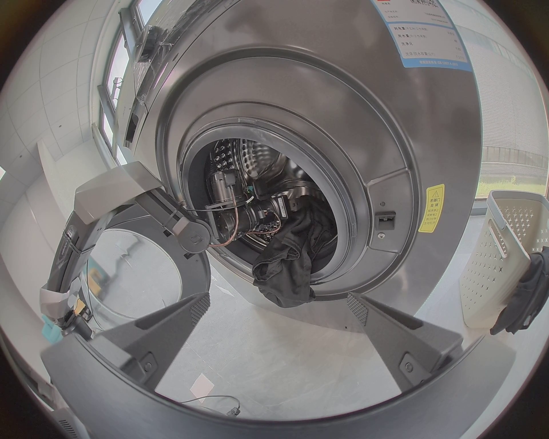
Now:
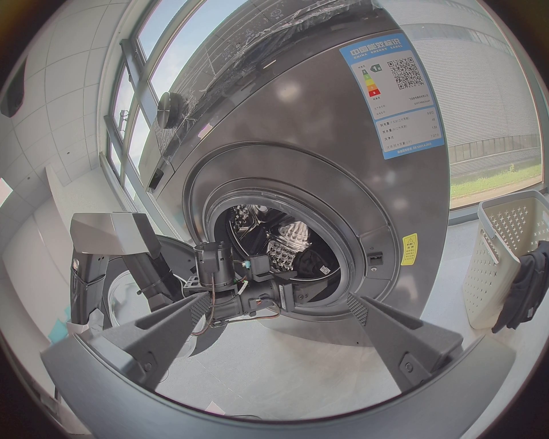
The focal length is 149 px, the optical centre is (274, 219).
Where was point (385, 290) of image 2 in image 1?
[390, 267]
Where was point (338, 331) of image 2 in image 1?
[326, 312]
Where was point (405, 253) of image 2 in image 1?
[426, 213]
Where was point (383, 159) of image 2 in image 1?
[402, 67]
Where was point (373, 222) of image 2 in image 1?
[389, 163]
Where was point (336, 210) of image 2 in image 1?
[338, 143]
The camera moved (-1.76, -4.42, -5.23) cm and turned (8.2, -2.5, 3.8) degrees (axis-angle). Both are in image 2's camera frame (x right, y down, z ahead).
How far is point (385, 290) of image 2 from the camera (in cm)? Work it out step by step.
In image 1: (390, 267)
Lens distortion: too large to triangulate
Depth ≈ 20.3 cm
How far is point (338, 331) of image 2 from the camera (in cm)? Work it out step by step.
In image 1: (326, 312)
Lens distortion: too large to triangulate
Depth ≈ 34.7 cm
